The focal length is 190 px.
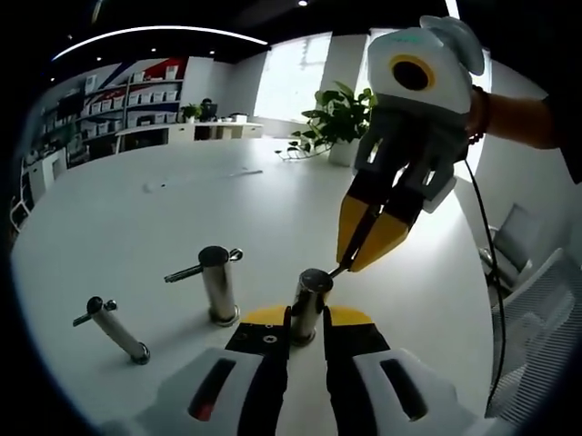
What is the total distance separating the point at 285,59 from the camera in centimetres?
288.6

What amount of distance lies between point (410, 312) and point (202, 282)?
0.710 feet

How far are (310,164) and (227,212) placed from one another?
45.5 centimetres

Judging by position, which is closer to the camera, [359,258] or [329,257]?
[359,258]

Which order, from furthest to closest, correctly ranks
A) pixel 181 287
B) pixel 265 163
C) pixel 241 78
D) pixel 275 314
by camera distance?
pixel 241 78 → pixel 265 163 → pixel 181 287 → pixel 275 314

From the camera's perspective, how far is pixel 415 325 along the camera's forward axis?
153mm

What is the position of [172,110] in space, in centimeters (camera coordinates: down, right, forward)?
(-268.0, -316.2, 325.2)

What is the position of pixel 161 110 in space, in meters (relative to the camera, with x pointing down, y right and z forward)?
(-2.640, -3.373, 3.050)

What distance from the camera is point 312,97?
2.798 metres

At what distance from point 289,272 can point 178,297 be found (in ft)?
0.378

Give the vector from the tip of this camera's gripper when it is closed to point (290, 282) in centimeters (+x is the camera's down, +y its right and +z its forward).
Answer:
(0.2, -1.6, 7.0)

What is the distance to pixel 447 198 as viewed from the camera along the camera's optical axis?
0.837 m

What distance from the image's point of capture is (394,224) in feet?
0.366

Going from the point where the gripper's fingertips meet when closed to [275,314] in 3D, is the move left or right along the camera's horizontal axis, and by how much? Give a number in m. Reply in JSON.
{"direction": "left", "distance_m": 0.019}

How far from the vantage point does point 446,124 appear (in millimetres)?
96

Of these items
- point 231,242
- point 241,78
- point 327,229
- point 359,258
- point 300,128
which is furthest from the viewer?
point 241,78

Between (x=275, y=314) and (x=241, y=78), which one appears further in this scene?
(x=241, y=78)

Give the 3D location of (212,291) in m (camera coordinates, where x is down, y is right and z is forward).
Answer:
(0.045, -0.059, 0.108)

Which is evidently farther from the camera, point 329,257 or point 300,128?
point 300,128

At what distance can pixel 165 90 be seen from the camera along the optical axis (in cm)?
287.2

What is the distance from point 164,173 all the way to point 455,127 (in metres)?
0.539

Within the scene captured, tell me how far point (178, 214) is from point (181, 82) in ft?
17.153

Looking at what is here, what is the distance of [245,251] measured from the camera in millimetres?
212

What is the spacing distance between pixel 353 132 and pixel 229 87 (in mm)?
5281

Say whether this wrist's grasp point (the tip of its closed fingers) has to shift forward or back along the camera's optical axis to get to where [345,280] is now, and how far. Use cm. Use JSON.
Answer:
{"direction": "forward", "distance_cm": 8.6}

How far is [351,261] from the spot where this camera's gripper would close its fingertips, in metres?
0.045

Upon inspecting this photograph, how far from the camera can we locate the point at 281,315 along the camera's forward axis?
0.319 feet
